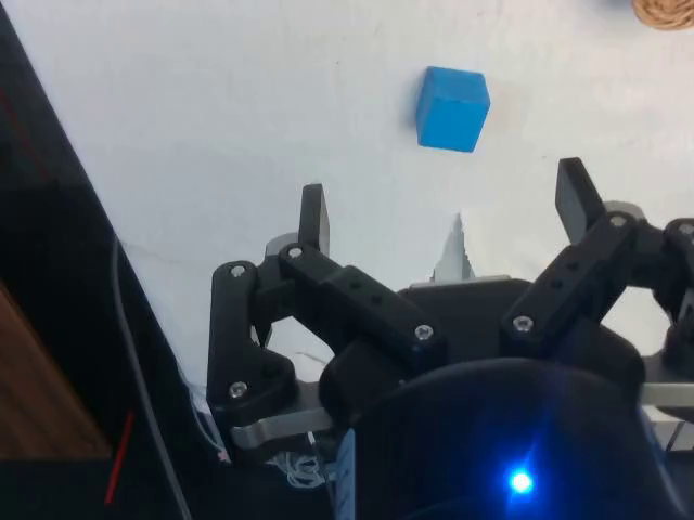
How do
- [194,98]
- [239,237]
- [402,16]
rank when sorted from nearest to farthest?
[402,16] → [194,98] → [239,237]

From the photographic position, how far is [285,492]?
3.683ft

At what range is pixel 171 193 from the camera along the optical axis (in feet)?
2.239

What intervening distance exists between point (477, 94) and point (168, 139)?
293 mm

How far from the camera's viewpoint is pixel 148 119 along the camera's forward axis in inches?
24.39

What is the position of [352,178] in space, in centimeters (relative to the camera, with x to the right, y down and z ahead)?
(0.4, -9.4, 65.7)

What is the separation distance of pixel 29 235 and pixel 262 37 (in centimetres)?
130.1

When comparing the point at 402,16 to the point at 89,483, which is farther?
the point at 89,483

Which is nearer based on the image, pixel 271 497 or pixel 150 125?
pixel 150 125

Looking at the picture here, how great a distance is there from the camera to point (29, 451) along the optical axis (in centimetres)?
116.1

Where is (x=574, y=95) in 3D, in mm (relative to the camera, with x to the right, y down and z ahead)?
(197, -154, 582)

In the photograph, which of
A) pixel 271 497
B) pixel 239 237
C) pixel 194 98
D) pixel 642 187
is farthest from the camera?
pixel 271 497

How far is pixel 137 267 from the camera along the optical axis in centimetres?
76.4

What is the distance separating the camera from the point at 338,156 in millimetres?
639

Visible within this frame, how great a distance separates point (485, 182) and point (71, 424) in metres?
0.826

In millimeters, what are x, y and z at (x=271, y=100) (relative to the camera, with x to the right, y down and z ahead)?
(-70, -155, 597)

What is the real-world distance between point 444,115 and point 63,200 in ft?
4.550

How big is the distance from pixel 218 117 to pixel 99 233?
1.108 meters

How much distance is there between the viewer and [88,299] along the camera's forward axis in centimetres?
149.0

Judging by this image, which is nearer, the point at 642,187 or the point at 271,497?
the point at 642,187

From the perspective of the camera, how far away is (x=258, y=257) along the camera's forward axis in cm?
74.4

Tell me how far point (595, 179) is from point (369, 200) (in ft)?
0.730

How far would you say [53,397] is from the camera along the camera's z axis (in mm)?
1061
